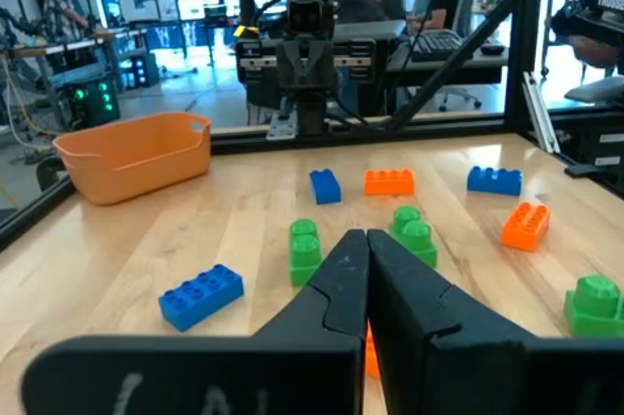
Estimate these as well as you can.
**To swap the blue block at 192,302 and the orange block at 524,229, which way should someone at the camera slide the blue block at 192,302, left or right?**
right

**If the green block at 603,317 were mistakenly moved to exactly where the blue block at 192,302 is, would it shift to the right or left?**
left

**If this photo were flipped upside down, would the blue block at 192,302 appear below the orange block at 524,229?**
no

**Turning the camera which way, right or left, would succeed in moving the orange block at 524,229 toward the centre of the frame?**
right

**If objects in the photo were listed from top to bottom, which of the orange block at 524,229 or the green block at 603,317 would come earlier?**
the orange block

